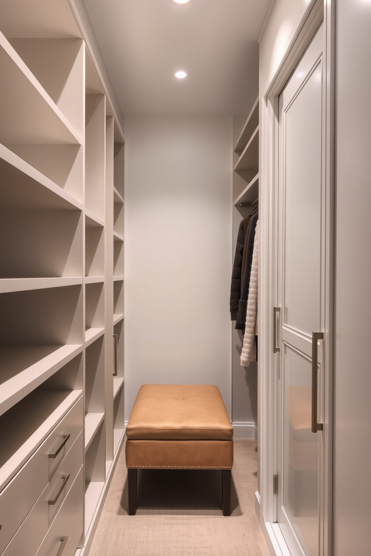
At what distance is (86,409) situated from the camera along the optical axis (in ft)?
7.24

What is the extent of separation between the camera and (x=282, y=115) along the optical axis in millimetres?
1810

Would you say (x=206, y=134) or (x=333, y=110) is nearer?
(x=333, y=110)

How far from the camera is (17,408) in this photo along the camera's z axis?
1428 mm

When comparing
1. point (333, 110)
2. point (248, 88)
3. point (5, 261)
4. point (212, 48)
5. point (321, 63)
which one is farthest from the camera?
point (248, 88)

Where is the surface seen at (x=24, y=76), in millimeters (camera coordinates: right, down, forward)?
(-460, -578, 1100)

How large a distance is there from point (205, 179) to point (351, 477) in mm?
2535

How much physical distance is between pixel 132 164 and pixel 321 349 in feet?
7.81

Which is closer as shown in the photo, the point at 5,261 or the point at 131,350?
the point at 5,261

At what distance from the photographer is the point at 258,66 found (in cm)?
233

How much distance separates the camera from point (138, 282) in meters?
3.17

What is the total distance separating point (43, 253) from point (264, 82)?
1.38m

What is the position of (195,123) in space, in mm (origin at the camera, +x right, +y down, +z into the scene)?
(81, -1268, 3143)

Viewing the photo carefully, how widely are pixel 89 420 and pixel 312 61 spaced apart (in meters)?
1.97

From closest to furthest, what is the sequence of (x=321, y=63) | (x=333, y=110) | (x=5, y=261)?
(x=333, y=110)
(x=321, y=63)
(x=5, y=261)

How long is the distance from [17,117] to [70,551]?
166 centimetres

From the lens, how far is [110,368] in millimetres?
2467

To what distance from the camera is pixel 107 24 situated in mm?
1982

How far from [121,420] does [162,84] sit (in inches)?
98.9

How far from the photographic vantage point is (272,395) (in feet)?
6.18

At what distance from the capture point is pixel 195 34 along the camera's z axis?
2064 millimetres

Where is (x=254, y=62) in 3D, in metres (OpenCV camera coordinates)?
(0.42, -1.32, 2.34)

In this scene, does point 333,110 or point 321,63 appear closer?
point 333,110
